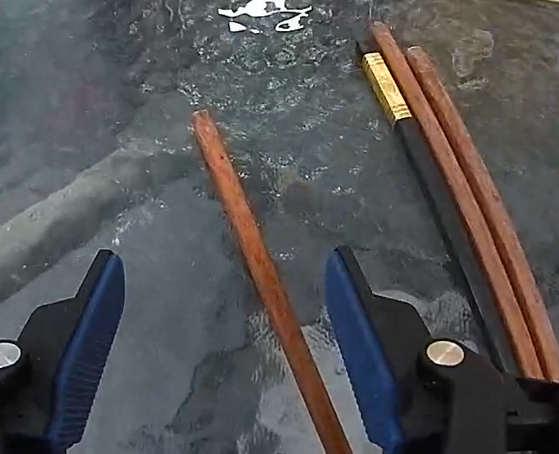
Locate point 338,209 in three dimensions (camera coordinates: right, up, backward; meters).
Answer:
(0.018, 0.005, -0.157)

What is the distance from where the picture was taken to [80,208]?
0.15m

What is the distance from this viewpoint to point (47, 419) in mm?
65

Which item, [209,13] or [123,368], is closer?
[123,368]

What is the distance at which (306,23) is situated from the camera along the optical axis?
0.651ft

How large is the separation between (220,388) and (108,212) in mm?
66

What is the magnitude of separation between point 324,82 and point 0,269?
0.13 meters

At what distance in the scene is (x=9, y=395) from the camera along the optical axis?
0.07 m

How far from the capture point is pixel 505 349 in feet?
0.44

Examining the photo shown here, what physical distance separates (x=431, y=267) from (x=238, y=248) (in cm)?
5.9

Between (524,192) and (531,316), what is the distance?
48 mm

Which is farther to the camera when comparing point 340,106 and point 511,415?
point 340,106

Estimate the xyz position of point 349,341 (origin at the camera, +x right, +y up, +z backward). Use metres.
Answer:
(0.014, -0.023, -0.097)

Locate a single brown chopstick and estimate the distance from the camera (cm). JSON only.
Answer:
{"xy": [278, 316], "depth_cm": 13.9}

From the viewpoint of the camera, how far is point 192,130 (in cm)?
17.0

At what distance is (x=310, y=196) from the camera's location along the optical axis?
0.16m

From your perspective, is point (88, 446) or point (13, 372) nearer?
point (13, 372)

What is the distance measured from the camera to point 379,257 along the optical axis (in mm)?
150
